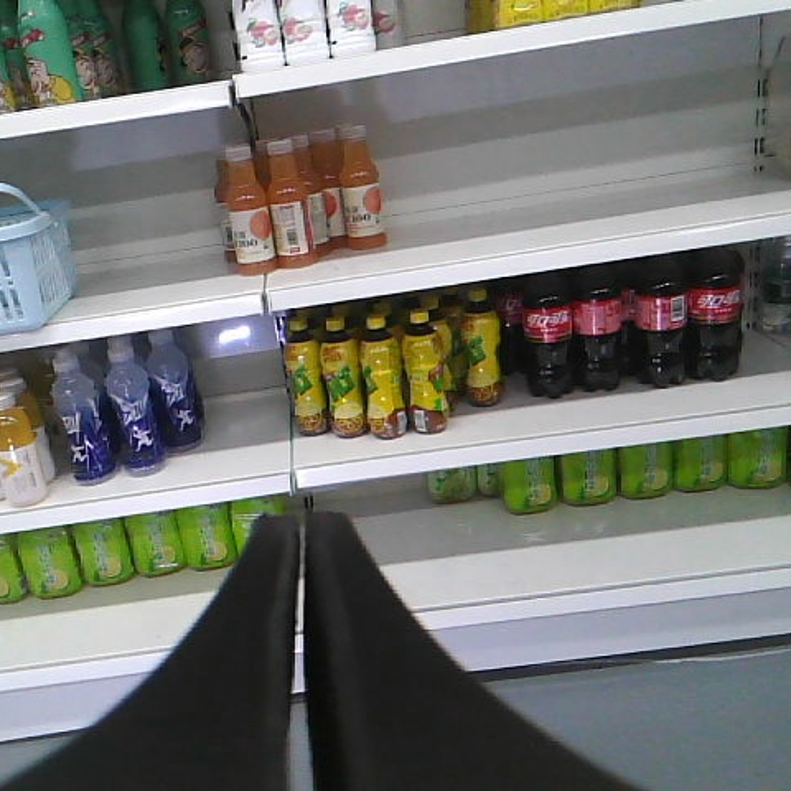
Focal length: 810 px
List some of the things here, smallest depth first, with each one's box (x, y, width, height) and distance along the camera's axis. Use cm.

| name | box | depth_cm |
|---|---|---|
| green bottle | [18, 0, 66, 107] | 109.9 |
| orange juice bottle | [226, 145, 51, 130] | 125.9 |
| orange juice bottle | [267, 138, 51, 131] | 126.1 |
| blue bottle | [53, 351, 62, 133] | 131.2 |
| blue bottle | [105, 336, 60, 139] | 131.3 |
| orange juice bottle | [339, 125, 48, 125] | 131.9 |
| orange juice bottle | [290, 133, 41, 122] | 131.9 |
| green bottle | [165, 0, 46, 86] | 132.4 |
| dark cola bottle | [686, 247, 57, 134] | 132.5 |
| green bottle | [122, 0, 48, 92] | 132.8 |
| dark cola bottle | [522, 272, 51, 127] | 133.6 |
| blue bottle | [147, 330, 57, 123] | 140.0 |
| green bottle | [71, 517, 64, 70] | 149.4 |

